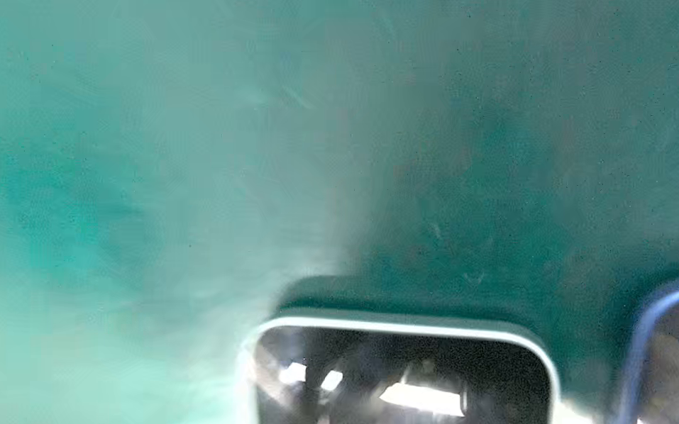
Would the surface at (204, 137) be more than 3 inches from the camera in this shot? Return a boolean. true
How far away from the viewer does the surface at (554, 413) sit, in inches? 4.1 inches
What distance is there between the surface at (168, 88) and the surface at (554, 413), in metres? 0.117 metres
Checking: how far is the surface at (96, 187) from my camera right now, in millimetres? 134 millimetres
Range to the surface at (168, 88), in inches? 4.9 inches
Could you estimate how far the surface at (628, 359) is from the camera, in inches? 3.9 inches
